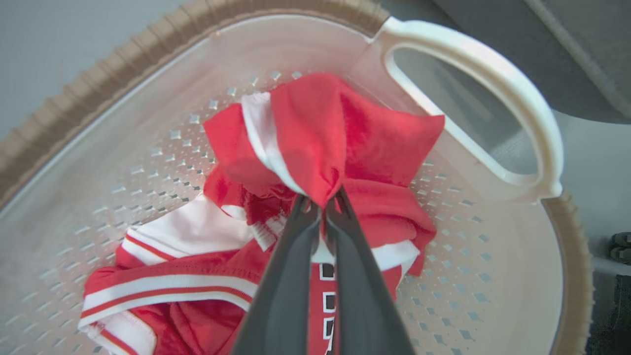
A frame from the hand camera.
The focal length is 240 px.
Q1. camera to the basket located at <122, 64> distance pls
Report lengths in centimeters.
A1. 7.6 centimeters

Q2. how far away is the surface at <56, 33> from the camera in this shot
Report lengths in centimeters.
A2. 21.0 centimeters

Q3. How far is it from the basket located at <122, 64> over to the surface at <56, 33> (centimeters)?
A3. 24.6 centimeters

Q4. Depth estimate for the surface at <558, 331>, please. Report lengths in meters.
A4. 0.118 meters

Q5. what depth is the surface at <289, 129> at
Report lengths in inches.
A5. 4.4 inches

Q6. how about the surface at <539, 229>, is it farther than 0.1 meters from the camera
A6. Yes

